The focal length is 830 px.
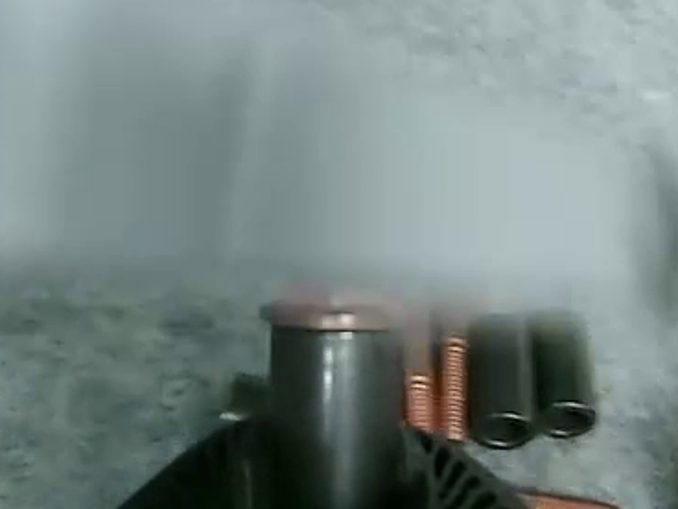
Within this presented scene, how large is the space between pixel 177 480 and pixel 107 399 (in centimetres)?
9.9

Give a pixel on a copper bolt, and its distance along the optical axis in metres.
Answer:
(327, 318), 0.110 metres

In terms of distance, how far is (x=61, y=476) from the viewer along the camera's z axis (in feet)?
0.60

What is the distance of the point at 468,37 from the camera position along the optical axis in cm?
33.1

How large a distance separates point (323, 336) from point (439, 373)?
0.11 m

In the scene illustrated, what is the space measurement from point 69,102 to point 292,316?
17.5cm

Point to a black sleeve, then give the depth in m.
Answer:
(327, 393), 0.110 m

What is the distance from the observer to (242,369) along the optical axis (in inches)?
8.31

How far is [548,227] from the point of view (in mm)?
270

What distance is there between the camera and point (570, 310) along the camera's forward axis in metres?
0.25

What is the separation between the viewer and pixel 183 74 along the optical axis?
0.914 ft

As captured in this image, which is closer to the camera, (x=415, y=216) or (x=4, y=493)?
(x=4, y=493)

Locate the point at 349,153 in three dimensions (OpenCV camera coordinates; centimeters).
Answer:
(0.3, -3.3, 27.2)

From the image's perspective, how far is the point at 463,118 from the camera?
0.30 metres

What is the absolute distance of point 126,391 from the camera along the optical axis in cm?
20.1

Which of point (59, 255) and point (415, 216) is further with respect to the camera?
point (415, 216)

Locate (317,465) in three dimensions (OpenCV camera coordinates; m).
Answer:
(-0.003, 0.028, 0.110)

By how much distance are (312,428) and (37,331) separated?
120 mm

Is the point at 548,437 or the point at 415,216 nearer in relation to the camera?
the point at 548,437
